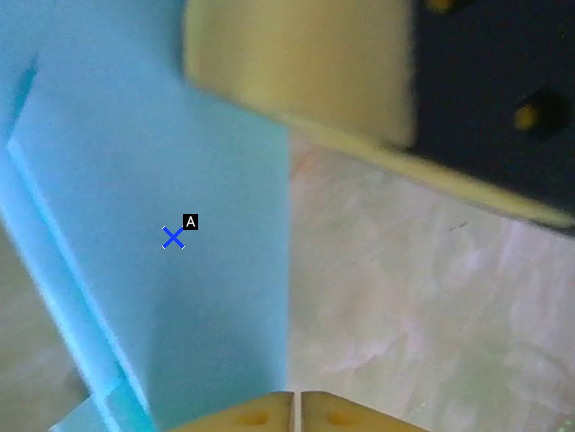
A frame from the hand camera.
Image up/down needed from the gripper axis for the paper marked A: up
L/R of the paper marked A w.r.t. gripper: left
